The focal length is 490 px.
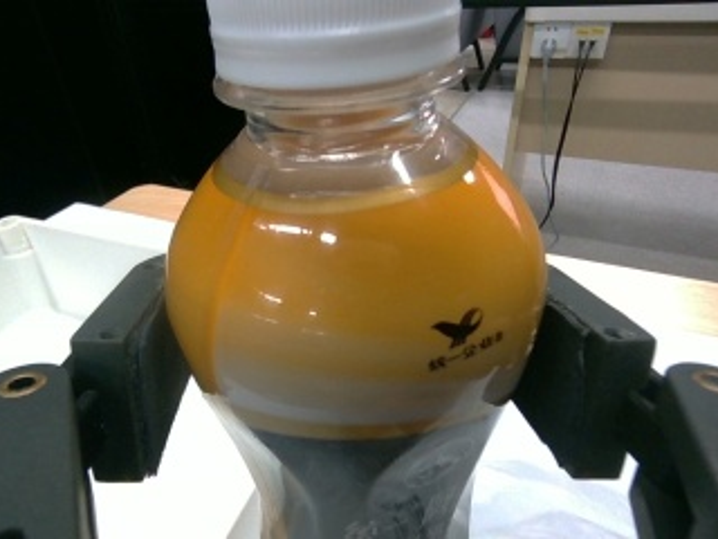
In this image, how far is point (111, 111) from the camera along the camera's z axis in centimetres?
131.0

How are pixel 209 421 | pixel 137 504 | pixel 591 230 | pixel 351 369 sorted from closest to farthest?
pixel 351 369 → pixel 137 504 → pixel 209 421 → pixel 591 230

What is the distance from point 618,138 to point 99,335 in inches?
59.48

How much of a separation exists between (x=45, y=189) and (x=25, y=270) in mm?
1009

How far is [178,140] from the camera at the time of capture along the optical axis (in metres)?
1.415

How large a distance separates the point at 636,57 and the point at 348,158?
56.70 inches

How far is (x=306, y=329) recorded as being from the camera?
60 mm

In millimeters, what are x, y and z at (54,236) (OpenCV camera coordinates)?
(-223, -24, 337)

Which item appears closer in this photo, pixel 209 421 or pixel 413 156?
pixel 413 156

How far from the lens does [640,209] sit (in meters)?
1.843

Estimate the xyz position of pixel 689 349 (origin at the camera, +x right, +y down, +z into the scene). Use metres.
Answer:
(0.215, 0.052, 0.338)

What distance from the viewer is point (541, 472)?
0.854 feet

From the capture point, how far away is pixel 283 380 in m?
0.062

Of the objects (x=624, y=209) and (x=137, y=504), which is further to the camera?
(x=624, y=209)

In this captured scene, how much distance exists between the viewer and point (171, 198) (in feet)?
1.897

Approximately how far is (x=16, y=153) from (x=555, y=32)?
1.355m

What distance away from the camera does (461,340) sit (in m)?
0.064

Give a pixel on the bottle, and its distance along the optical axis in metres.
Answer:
[355,304], 0.060 metres
